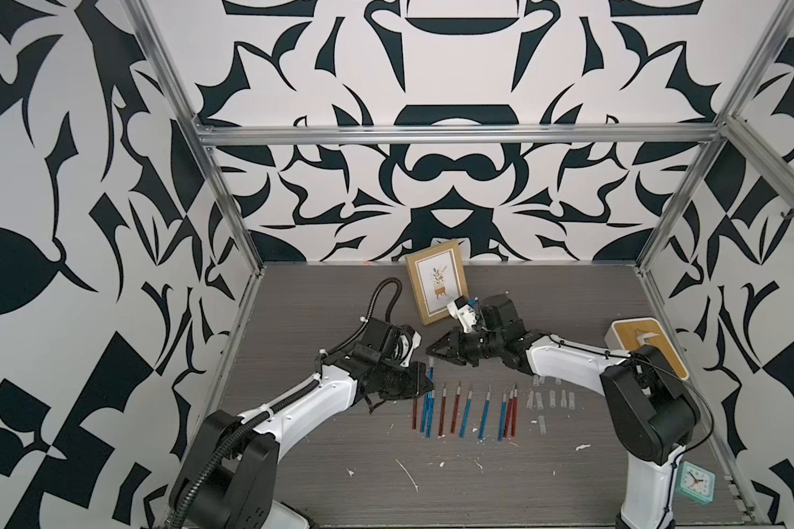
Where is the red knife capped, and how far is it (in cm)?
(453, 422), 92.2 cm
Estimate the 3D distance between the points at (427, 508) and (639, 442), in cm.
45.8
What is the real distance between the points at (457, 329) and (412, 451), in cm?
28.7
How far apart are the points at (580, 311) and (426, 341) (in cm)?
47.8
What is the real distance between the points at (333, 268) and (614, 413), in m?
0.92
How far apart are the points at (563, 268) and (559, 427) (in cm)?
51.6
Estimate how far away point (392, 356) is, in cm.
72.3
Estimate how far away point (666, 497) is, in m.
0.60
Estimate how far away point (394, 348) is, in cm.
72.5
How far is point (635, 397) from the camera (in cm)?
52.2
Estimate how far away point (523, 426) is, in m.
0.92
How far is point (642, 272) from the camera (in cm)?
128.2
